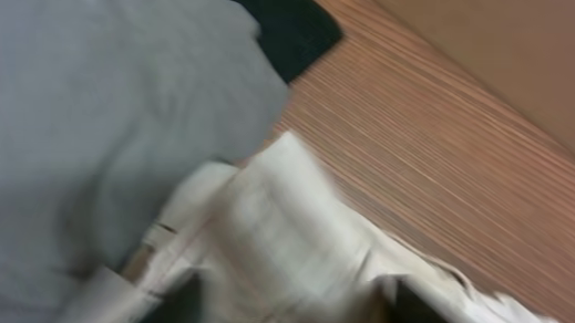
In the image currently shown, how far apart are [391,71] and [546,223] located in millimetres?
197

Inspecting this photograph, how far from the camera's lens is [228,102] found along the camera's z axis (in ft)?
0.766

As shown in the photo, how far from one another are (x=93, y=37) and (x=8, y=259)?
0.125m

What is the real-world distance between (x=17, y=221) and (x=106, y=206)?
3.9cm

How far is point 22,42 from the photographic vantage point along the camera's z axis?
19.6 cm

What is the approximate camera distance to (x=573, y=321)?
0.290 m

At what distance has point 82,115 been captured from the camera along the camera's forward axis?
0.197 meters

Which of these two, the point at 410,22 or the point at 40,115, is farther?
the point at 410,22

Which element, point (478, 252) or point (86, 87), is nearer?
point (86, 87)

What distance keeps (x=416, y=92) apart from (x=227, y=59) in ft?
0.561

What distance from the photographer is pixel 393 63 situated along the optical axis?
319 mm

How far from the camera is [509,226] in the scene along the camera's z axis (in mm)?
301

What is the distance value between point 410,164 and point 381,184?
34 mm

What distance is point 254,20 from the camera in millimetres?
269

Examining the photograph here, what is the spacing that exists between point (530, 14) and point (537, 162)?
5.58 inches

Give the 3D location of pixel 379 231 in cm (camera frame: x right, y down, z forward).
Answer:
(6.8, 5.2, 26.3)

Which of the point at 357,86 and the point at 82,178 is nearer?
the point at 82,178

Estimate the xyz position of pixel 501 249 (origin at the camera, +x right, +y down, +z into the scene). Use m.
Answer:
(0.179, 0.074, 0.292)

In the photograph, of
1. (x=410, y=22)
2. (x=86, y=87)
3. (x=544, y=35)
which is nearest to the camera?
(x=86, y=87)

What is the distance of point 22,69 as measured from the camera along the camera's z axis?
19.2cm

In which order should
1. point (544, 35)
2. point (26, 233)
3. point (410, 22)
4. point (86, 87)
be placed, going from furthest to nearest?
point (410, 22)
point (544, 35)
point (86, 87)
point (26, 233)

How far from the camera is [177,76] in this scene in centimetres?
22.4

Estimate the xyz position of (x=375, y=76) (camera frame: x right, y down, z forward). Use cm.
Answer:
(7.6, -7.3, 30.9)
